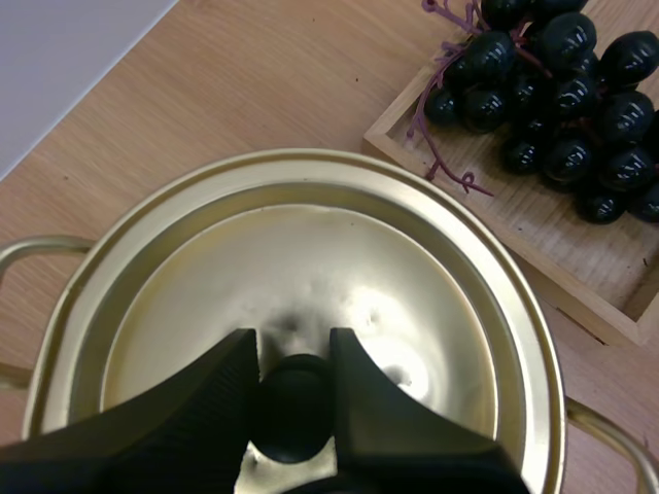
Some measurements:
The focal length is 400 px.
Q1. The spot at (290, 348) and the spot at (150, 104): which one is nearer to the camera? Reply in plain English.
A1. Out of the spot at (290, 348) and the spot at (150, 104), closest to the camera is the spot at (290, 348).

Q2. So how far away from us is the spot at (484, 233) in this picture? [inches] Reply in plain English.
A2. The camera is separated from the spot at (484, 233) by 5.4 in.

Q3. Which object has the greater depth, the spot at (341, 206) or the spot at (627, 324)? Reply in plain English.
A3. In terms of distance to the camera, between the spot at (341, 206) and the spot at (627, 324) the larger belongs to the spot at (627, 324).

